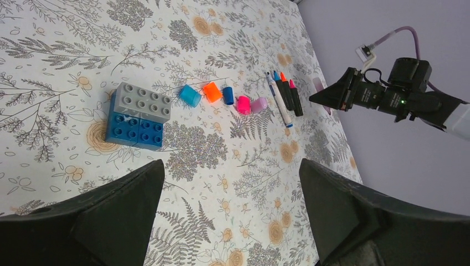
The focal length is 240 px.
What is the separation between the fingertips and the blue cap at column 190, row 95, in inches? Measured at the fingertips, my distance to the blue cap at column 190, row 95 is 9.7 inches.
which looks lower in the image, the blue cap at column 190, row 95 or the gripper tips In the image, the gripper tips appear lower than the blue cap at column 190, row 95.
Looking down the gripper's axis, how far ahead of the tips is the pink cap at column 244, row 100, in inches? The fingertips would draw level with the pink cap at column 244, row 100 after a forward move of 10.5 inches.
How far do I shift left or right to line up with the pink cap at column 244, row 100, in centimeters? Taken left-right from the claw, the pink cap at column 244, row 100 is located 1.7 centimeters right.
